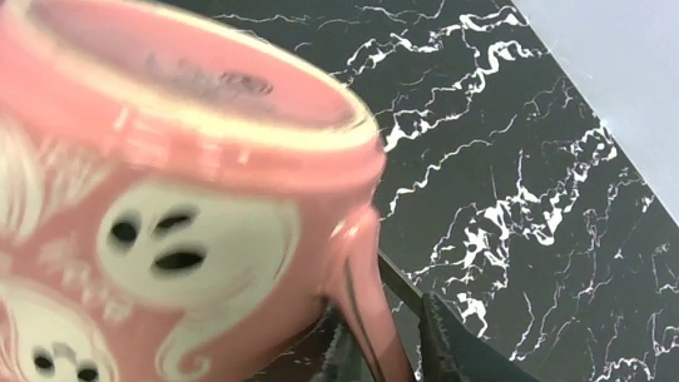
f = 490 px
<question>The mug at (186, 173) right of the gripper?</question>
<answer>No</answer>
